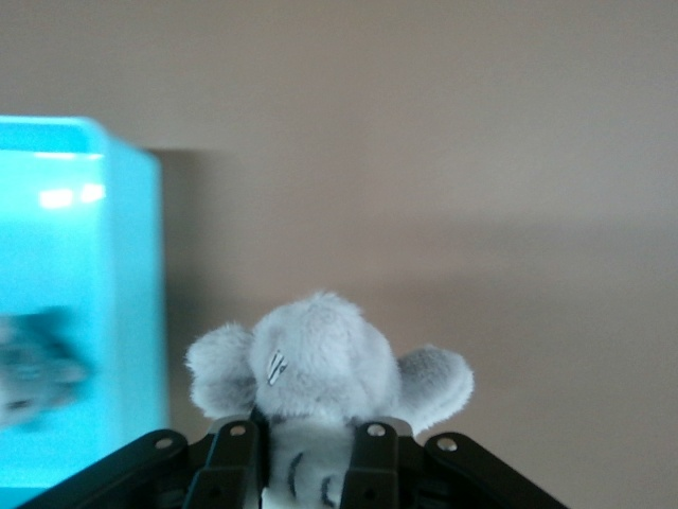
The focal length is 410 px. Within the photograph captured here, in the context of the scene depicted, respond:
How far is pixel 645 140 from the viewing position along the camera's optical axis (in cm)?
34.8

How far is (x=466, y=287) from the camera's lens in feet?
1.184

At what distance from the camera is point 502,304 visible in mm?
364

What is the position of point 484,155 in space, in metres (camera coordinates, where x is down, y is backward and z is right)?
(-0.088, -0.346, 0.120)

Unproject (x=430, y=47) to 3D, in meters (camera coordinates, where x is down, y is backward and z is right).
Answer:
(-0.173, -0.333, 0.072)

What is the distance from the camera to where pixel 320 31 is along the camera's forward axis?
329 millimetres

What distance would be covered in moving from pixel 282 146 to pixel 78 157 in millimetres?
166

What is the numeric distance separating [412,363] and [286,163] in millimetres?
223

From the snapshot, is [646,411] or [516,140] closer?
[516,140]

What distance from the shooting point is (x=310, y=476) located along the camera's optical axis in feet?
0.420

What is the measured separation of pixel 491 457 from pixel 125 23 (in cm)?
38.5

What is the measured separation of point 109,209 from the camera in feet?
0.826

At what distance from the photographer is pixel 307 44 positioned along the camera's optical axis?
33.0cm

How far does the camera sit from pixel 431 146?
344mm

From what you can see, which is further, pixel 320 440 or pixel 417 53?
pixel 417 53

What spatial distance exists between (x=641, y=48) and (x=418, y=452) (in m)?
0.393

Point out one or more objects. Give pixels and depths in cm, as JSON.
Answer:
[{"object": "grey plush toy", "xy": [317, 365], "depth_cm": 13.7}]

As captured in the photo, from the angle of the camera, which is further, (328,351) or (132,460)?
(328,351)
